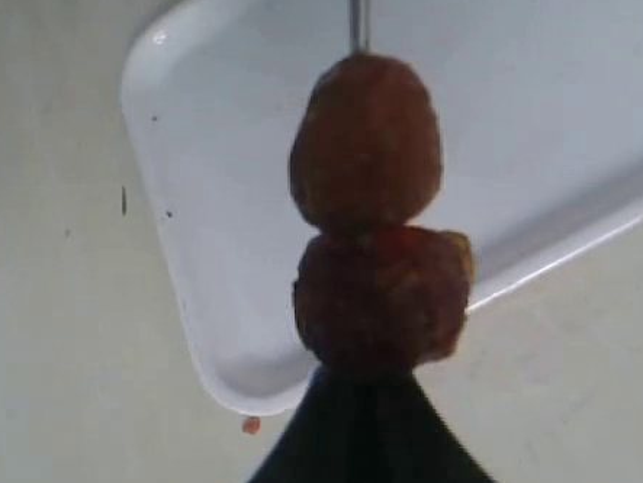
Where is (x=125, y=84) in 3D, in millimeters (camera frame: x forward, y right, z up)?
(330, -89, 72)

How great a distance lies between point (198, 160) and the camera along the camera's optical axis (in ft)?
0.991

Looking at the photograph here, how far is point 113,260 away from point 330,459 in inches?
9.32

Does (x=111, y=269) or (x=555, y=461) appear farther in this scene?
(x=111, y=269)

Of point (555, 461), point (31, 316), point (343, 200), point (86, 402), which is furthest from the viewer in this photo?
point (31, 316)

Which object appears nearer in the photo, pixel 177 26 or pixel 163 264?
pixel 163 264

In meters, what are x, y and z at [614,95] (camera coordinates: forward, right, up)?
(0.232, 0.097, 0.048)

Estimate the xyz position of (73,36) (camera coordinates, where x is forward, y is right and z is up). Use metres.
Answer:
(0.366, -0.125, 0.103)

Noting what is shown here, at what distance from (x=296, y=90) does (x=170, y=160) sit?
0.063 meters

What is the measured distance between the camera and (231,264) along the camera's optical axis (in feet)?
0.915

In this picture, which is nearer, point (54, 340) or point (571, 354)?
point (571, 354)

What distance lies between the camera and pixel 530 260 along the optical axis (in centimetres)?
22.2

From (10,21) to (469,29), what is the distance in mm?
261

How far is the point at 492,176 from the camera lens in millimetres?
242

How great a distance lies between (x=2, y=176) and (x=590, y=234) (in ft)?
0.905

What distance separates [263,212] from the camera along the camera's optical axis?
0.917 feet

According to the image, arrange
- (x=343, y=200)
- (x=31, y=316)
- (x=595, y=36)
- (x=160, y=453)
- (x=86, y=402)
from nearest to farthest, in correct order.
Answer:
1. (x=343, y=200)
2. (x=595, y=36)
3. (x=160, y=453)
4. (x=86, y=402)
5. (x=31, y=316)

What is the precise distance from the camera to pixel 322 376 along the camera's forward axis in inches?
4.35

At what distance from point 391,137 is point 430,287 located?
0.022 meters

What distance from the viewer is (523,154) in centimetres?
24.0

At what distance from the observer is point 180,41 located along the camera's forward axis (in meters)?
0.326

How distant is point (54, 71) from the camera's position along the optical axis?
0.364m

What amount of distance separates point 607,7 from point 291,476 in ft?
0.711
